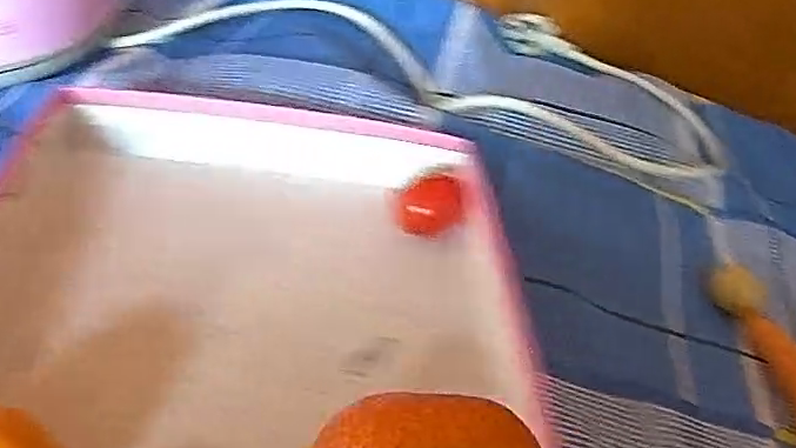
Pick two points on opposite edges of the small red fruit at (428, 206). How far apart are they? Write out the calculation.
True span ≈ 3.2 cm
Edge pixels: (397, 223), (466, 188)
Span in pixels = √((466 − 397)² + (223 − 188)²) = 77 px
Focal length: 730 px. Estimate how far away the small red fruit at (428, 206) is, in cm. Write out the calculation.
Distance = focal length × true span / span in pixels = 730 × 3.2 / 77 = 30.3 cm
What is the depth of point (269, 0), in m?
0.45
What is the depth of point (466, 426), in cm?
10.6
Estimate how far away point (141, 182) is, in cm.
28.3
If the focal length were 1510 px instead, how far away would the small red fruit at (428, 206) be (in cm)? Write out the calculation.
Distance = focal length × true span / span in pixels = 1510 × 3.2 / 77 = 62.8 cm
